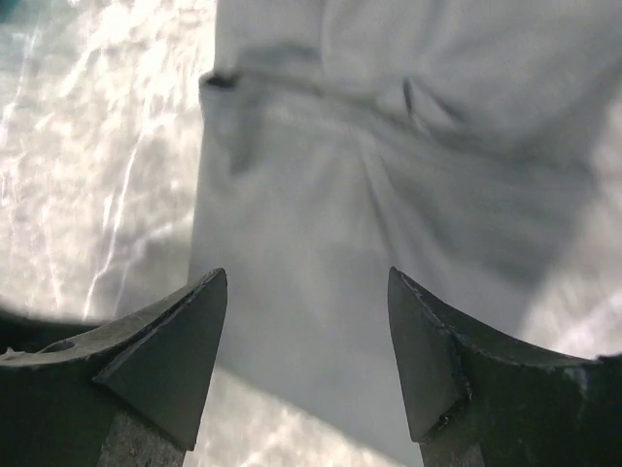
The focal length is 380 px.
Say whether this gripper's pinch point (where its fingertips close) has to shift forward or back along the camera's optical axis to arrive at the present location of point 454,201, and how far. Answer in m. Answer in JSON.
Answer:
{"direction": "forward", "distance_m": 0.053}

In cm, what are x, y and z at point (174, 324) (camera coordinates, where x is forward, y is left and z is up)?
(9.6, 3.6, -2.3)

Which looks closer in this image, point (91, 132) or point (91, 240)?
point (91, 132)

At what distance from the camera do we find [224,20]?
8.89 inches

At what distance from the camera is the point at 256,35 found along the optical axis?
22.1cm

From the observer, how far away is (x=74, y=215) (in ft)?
1.053

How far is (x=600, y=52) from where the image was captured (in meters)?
0.164

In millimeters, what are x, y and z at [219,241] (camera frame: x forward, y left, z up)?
(269, 70, -7)

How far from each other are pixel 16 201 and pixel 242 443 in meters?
0.297

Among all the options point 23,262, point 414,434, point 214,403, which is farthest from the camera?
point 23,262

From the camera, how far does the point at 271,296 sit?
0.263m

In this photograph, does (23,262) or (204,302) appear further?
(23,262)

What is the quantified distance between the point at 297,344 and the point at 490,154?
0.172m

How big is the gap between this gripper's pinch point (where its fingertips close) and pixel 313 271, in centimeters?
9.7

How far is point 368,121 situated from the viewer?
0.209 meters

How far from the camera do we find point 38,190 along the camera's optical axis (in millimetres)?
331

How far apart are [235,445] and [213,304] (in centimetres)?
24.3

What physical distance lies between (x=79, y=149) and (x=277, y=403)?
251 mm

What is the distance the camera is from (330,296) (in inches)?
9.67

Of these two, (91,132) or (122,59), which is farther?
(91,132)

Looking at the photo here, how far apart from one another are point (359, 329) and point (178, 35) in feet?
0.719

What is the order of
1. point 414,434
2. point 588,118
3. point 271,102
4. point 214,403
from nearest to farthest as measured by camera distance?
1. point 414,434
2. point 588,118
3. point 271,102
4. point 214,403

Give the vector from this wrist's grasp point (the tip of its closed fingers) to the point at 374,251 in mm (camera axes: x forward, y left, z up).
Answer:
(77, -38, 7)

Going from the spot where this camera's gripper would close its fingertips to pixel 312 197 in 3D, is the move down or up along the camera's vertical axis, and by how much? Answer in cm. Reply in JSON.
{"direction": "up", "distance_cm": 3.9}

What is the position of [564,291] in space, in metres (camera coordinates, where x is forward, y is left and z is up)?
(0.193, -0.125, -0.030)

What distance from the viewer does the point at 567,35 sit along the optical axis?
0.547 feet

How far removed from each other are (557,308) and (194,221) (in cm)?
23.1
